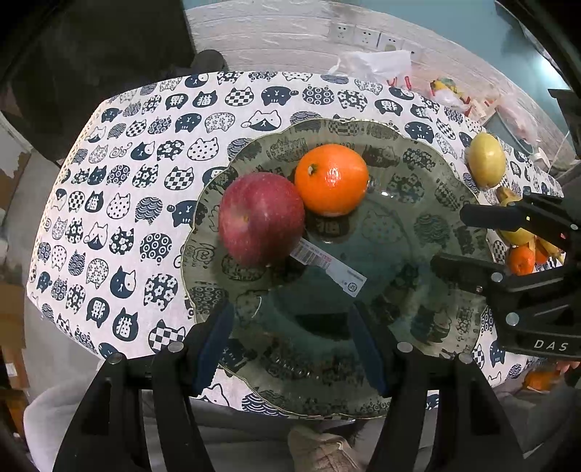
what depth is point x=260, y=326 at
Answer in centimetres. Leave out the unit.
17.3

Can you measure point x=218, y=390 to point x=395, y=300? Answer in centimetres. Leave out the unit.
16.9

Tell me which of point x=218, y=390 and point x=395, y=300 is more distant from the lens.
point x=395, y=300

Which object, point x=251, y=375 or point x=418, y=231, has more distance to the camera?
point x=418, y=231

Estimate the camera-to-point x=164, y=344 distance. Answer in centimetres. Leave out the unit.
16.0

